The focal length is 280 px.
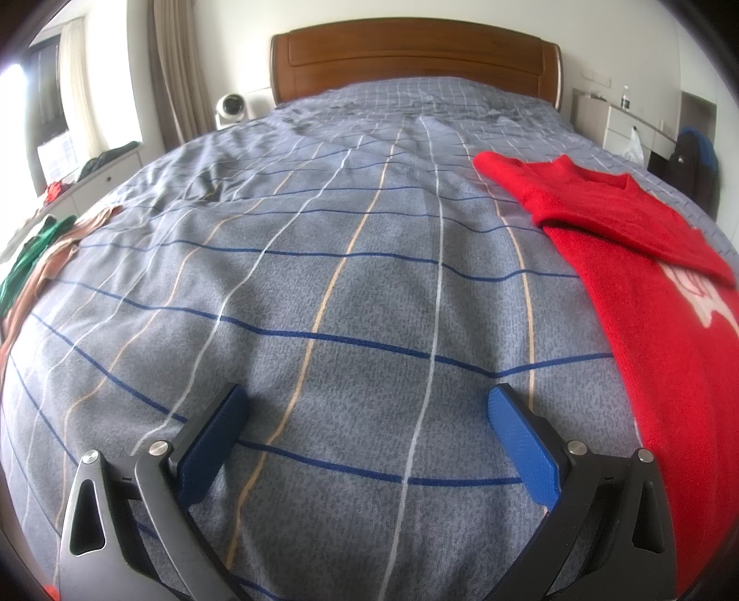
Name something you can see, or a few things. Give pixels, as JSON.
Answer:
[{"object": "red sweater", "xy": [647, 296]}]

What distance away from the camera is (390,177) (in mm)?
227

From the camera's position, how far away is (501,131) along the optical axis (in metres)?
0.522

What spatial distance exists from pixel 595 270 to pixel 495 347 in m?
0.089

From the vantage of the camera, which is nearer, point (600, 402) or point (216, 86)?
point (600, 402)

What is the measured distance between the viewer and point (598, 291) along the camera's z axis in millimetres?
108

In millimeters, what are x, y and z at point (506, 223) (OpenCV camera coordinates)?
(92, -54, 166)

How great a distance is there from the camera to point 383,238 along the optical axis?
151 millimetres

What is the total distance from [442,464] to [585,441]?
0.050 metres

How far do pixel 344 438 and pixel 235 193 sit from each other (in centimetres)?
25.3

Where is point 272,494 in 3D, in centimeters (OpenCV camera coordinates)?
(-2.6, 5.2, 6.3)

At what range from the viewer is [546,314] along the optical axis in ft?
0.335

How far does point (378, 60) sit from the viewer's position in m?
1.115

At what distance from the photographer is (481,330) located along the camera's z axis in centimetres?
10.1

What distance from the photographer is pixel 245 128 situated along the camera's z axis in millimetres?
613

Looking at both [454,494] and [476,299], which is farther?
[476,299]

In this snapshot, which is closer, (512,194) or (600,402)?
(600,402)

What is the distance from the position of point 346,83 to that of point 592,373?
1725 millimetres
